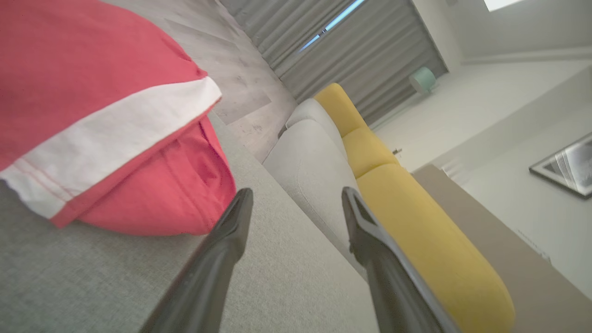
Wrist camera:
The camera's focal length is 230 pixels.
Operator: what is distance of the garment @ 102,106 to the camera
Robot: The photo places the garment @ 102,106 at a depth of 0.15 metres.
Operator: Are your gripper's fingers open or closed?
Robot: Open
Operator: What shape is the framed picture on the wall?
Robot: Rectangular
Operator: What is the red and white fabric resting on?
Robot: The red and white fabric is on the grey upholstered surface of the sofa.
